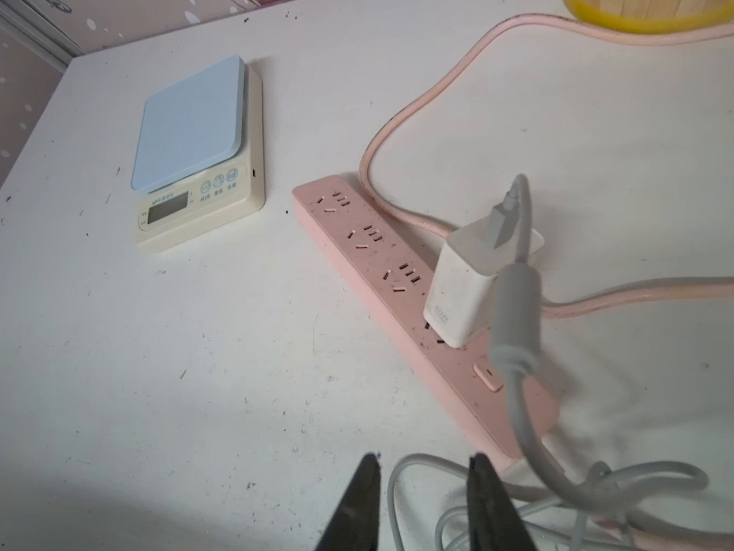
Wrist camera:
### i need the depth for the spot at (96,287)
419mm

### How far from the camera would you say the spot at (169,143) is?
393mm

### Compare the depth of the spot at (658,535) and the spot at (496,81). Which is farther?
The spot at (496,81)

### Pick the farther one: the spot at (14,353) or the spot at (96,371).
The spot at (14,353)

